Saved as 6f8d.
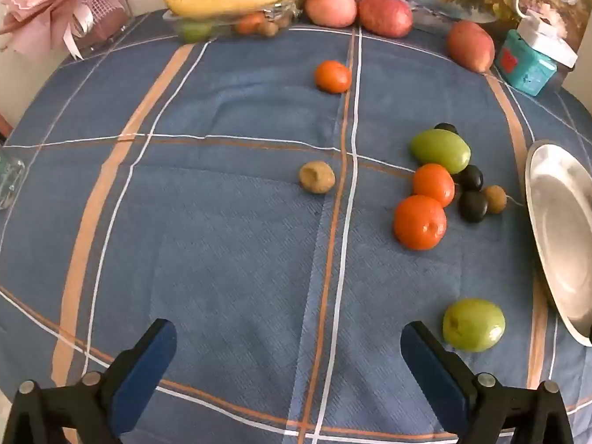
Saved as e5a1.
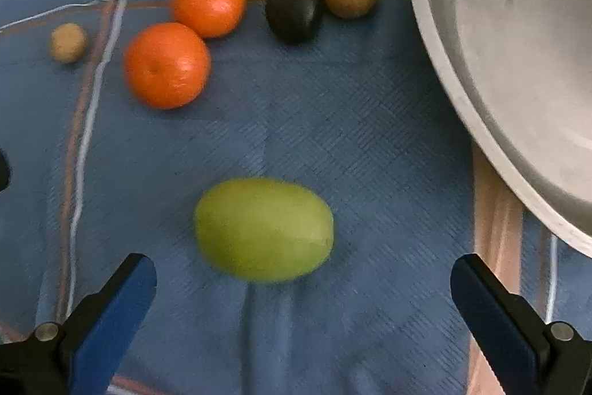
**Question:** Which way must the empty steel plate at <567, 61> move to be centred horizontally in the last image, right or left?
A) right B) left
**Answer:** B

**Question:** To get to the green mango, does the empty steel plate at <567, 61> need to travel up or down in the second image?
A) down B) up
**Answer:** A

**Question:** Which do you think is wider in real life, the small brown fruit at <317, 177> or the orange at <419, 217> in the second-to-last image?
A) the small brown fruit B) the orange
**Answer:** B

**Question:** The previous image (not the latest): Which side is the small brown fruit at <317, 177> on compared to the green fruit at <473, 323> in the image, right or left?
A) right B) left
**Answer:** B

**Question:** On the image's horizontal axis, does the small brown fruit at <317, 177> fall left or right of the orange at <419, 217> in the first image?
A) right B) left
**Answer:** B

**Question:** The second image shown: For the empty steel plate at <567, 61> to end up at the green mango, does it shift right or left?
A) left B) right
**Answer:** A

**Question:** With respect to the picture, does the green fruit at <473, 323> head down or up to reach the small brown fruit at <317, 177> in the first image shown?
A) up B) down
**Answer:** A

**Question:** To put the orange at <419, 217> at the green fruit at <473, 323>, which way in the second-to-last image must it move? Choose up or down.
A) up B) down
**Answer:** B

